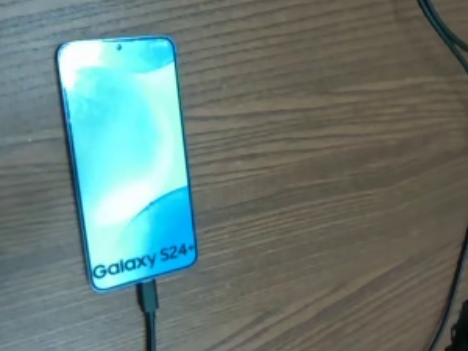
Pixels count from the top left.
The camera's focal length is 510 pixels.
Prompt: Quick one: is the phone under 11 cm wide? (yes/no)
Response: Yes.

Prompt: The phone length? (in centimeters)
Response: Around 15.6 cm.

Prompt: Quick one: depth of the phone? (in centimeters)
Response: Around 31.6 cm.

